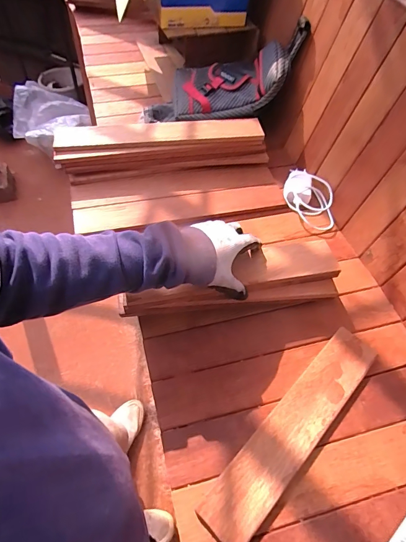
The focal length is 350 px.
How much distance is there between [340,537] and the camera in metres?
0.42

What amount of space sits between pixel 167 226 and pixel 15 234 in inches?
6.88

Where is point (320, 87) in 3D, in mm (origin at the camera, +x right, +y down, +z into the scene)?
(229, -364, 698)

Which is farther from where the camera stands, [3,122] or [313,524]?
[3,122]

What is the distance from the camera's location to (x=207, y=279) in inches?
17.47

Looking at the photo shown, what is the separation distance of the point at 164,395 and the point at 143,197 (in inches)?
15.24

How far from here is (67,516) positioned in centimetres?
24.1

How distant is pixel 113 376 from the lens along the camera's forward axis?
1.32 metres

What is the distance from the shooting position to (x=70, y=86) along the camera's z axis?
198.9cm

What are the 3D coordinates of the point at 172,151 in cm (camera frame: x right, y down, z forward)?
(-6.6, -24.4, 69.7)

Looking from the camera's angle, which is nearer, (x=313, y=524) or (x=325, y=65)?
(x=313, y=524)

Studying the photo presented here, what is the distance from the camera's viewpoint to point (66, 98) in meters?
1.84

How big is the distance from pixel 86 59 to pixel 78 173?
1.792 feet

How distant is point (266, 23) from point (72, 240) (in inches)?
28.97

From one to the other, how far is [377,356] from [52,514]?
483 millimetres

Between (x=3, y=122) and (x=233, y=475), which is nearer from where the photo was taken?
(x=233, y=475)

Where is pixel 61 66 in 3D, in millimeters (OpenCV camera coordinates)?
(-881, -1262, 2058)

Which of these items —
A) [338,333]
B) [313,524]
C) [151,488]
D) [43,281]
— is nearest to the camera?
[43,281]

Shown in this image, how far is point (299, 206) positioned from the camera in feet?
2.30

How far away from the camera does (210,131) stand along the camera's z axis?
0.70 m

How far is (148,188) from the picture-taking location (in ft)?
2.29

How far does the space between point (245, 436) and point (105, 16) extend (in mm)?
1358

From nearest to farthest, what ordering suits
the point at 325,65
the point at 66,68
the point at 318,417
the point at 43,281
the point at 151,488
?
the point at 43,281
the point at 318,417
the point at 325,65
the point at 151,488
the point at 66,68
